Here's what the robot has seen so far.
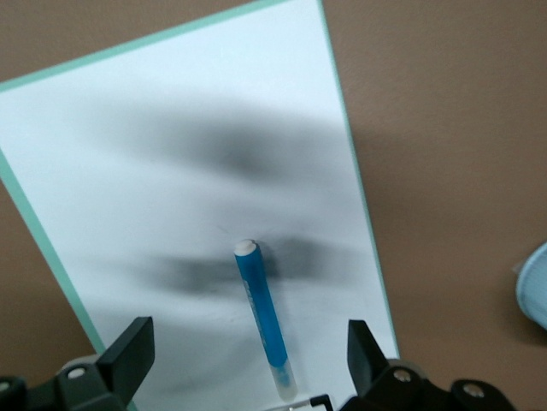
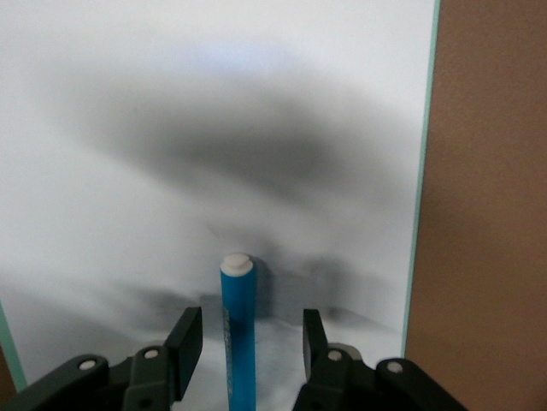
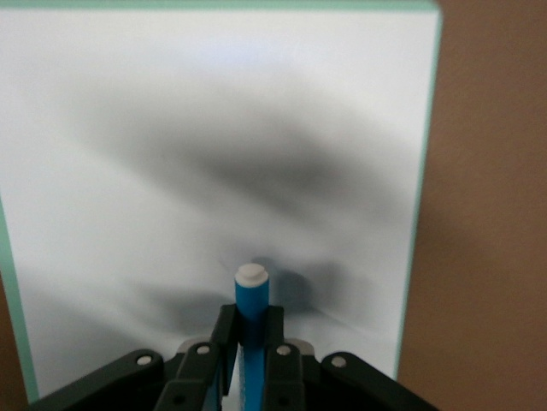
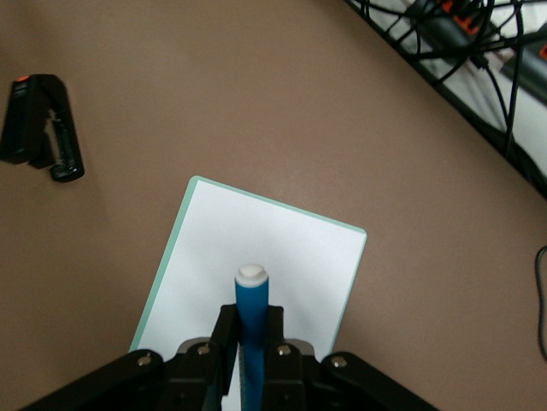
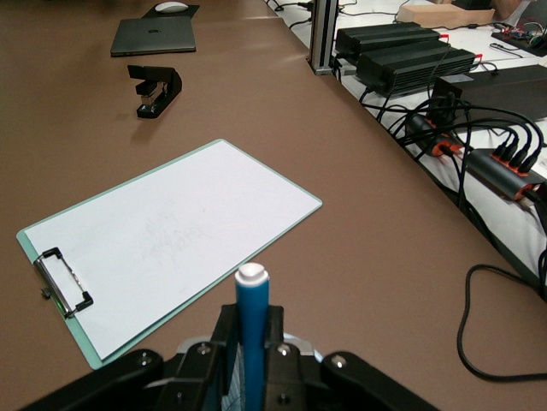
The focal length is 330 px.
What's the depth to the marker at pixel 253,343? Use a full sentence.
The scene depth at the marker at pixel 253,343 is 15.4 cm.

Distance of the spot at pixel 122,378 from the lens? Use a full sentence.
From where the picture was taken, the spot at pixel 122,378 is about 10.1 cm away.

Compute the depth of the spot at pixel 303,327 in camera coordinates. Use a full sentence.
The distance from the camera to the spot at pixel 303,327 is 31.2 cm.

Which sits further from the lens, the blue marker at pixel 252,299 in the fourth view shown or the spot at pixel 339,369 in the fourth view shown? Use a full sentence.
In terms of distance to the camera, between the spot at pixel 339,369 in the fourth view shown and the blue marker at pixel 252,299 in the fourth view shown the larger belongs to the blue marker at pixel 252,299 in the fourth view shown.

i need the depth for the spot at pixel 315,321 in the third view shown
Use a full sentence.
The photo places the spot at pixel 315,321 in the third view shown at a depth of 18.1 cm.

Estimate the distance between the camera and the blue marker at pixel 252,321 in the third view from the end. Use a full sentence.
The distance between the lens and the blue marker at pixel 252,321 in the third view from the end is 15.1 cm.

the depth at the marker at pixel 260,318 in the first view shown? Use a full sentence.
Relative to the camera, the marker at pixel 260,318 in the first view shown sits at a depth of 23.0 cm.

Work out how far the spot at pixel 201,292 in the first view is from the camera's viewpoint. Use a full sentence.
In camera coordinates, the spot at pixel 201,292 in the first view has a depth of 23.7 cm.

